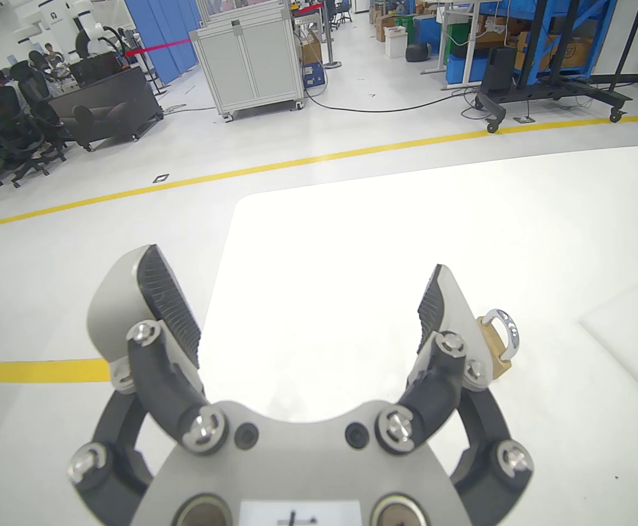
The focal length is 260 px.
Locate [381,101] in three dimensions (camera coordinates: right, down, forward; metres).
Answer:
(0.644, -1.666, 2.642)

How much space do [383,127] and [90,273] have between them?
2.415 meters

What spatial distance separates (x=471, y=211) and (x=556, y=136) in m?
2.192

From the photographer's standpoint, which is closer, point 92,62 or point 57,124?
point 92,62

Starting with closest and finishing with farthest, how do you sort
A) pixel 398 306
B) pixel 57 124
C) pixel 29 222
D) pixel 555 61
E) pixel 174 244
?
1. pixel 398 306
2. pixel 174 244
3. pixel 555 61
4. pixel 29 222
5. pixel 57 124

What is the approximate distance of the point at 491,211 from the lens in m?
0.364

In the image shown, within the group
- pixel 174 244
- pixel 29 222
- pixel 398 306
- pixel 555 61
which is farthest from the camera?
pixel 29 222

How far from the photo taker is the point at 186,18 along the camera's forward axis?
19.420ft

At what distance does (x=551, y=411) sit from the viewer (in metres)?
0.209

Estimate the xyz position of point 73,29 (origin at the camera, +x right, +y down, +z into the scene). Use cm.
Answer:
(-274.5, -260.1, 245.1)

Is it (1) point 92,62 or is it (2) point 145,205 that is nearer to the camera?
(2) point 145,205

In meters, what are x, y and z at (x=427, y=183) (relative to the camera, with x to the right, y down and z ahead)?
(0.176, -0.128, 0.423)

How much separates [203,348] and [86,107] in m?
3.925

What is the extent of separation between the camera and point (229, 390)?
0.844 ft

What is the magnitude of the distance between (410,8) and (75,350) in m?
6.368

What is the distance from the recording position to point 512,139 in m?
1.817

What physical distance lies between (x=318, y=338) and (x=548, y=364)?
0.212 meters

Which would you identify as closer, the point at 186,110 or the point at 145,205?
the point at 145,205

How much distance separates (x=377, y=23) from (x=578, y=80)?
4.785 meters

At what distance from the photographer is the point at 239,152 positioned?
2323mm

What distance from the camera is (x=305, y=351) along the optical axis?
0.272 metres

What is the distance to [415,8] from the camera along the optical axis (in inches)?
160.74

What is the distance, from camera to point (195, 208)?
71.39 inches
